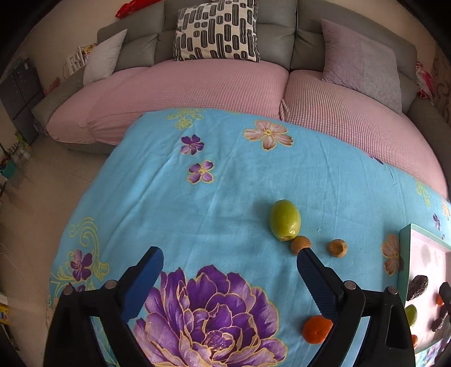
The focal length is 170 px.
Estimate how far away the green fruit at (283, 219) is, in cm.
20.3
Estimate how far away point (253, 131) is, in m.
0.294
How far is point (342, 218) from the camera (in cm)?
21.2
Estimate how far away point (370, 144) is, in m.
0.310
